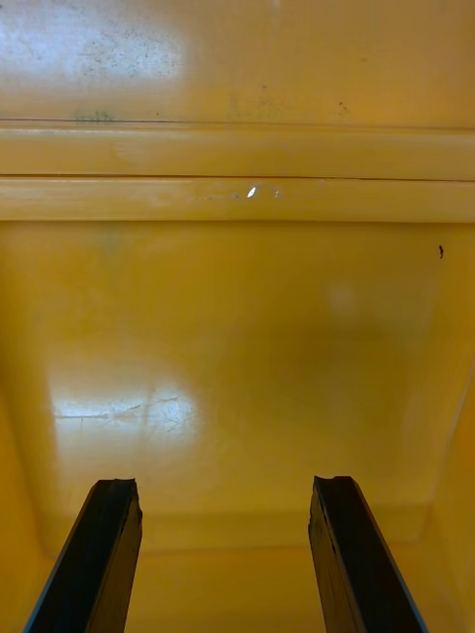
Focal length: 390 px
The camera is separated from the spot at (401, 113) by 19.0 centimeters.
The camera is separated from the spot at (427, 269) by 22.3 centimeters.
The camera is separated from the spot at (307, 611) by 28.3 centimeters.
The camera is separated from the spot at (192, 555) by 30.4 centimeters.
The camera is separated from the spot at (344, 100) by 18.7 centimeters.
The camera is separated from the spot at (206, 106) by 18.5 centimeters.
